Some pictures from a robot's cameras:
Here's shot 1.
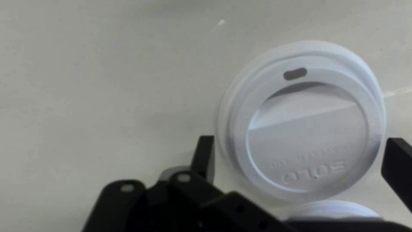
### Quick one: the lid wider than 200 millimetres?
nope

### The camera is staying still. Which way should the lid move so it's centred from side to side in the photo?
left

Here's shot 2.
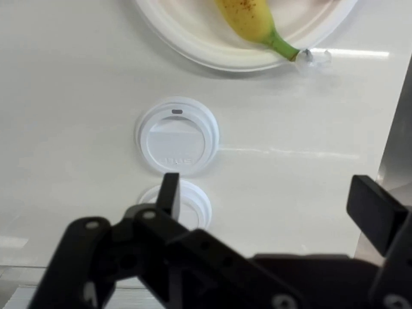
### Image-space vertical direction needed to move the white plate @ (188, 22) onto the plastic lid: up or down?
down

